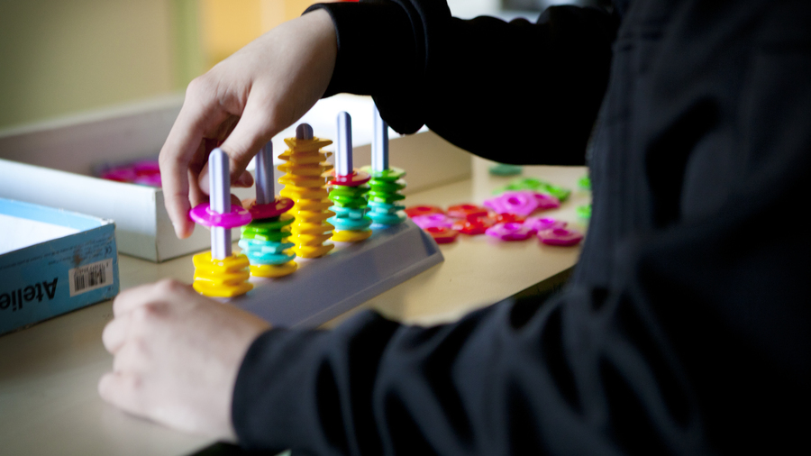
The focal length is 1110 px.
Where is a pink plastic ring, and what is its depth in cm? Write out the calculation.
Pixel: (220, 218)
Opposite edges: (188, 214), (250, 218)
Apparent size = √((250 − 188)² + (218 − 214)²) = 62 px
Physical size ≈ 3.8 cm
Distance from the camera = focal length × physical size / apparent size = 1110 × 3.8 / 62 = 68.0 cm
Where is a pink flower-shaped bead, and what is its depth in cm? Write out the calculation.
Pixel: (509, 232)
Opposite edges: (486, 231), (532, 232)
Apparent size = √((532 − 486)² + (232 − 231)²) = 46 px
Physical size ≈ 3.8 cm
Distance from the camera = focal length × physical size / apparent size = 1110 × 3.8 / 46 = 91.7 cm
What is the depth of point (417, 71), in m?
0.796
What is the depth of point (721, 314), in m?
0.477
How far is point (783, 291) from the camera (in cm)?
46.8
